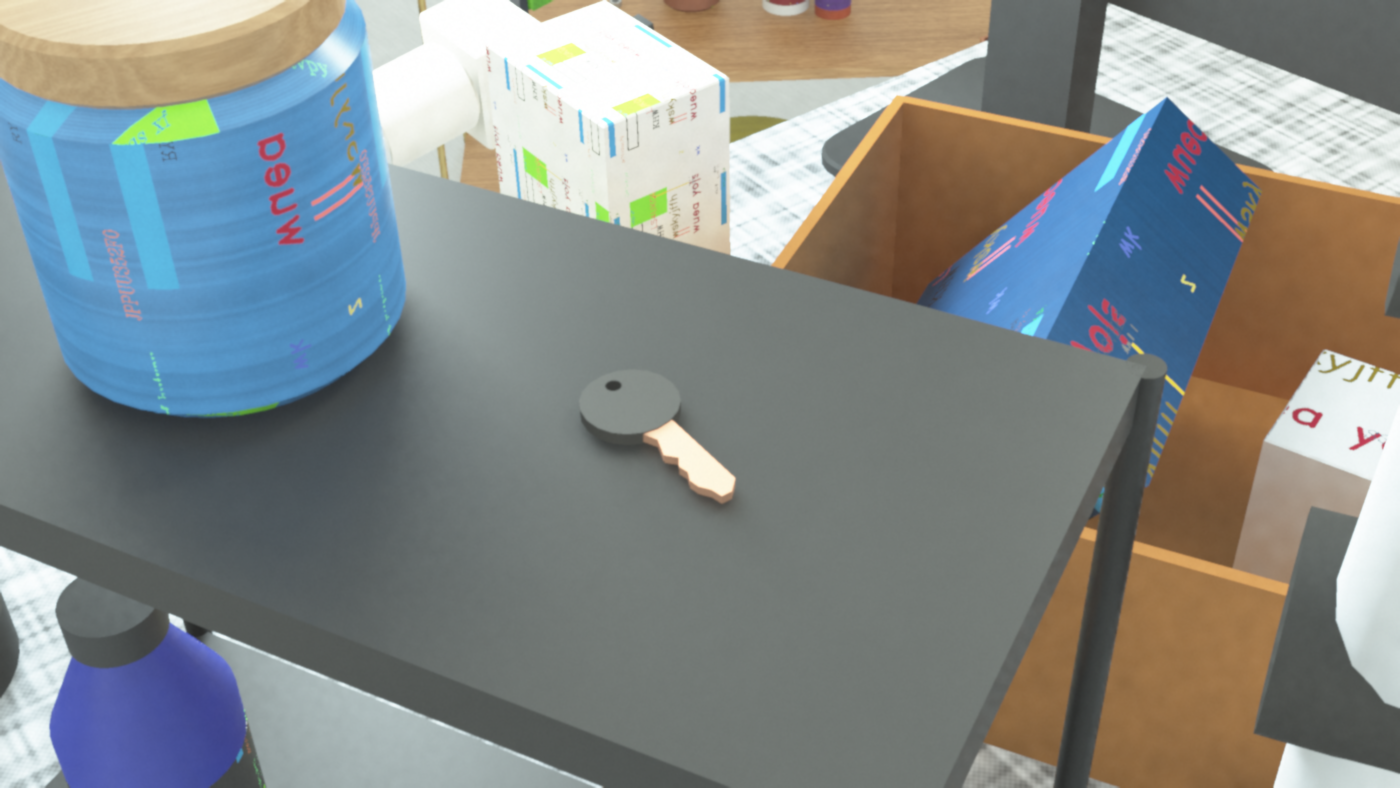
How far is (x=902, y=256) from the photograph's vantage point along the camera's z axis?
0.880m

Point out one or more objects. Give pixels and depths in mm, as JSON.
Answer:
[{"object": "key", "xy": [652, 422], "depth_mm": 407}]

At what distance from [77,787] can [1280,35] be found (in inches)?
24.74

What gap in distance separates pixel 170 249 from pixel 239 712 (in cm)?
21.3

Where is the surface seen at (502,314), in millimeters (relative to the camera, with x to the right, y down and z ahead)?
(-50, -20, 447)

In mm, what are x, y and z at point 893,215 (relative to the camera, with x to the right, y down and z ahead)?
(95, -88, 861)

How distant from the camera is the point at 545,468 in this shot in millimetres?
401

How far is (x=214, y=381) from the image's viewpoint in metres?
0.403

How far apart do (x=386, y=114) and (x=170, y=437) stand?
485mm

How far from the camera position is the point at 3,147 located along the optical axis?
0.380m

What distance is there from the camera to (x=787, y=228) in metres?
0.960

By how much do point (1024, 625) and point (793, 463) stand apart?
0.220 ft

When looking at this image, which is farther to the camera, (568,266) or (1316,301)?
(1316,301)

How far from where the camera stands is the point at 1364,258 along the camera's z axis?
0.773 metres

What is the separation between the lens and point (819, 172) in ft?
3.291

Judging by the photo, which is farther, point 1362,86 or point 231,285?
point 1362,86

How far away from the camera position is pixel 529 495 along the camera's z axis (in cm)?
39.4

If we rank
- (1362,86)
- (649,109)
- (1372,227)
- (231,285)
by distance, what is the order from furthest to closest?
(1362,86), (1372,227), (649,109), (231,285)
